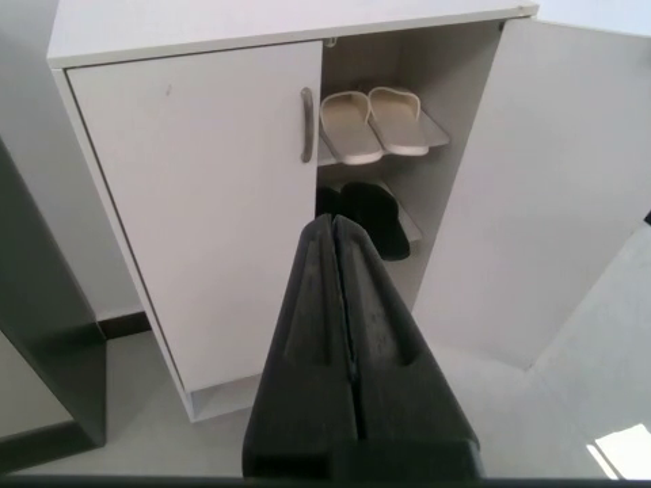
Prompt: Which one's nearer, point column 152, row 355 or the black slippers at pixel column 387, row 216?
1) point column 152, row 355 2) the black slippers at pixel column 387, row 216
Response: 2

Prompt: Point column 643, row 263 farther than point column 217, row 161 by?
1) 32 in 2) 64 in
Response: 1

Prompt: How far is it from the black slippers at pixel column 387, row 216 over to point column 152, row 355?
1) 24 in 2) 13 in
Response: 1

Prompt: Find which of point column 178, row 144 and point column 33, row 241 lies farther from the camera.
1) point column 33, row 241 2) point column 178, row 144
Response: 1

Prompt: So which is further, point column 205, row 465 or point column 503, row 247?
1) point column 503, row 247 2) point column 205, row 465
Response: 2

